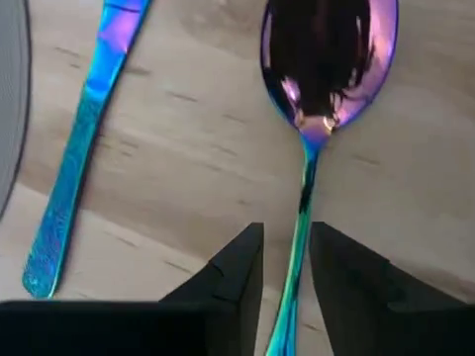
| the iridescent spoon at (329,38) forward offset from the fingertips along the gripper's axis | 2.3 centimeters |
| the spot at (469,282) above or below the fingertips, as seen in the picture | Below |
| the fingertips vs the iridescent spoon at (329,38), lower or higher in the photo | Lower |
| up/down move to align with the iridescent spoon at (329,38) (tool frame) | Up 6.3 centimeters |
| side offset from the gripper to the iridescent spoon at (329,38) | Right 1.5 centimeters |
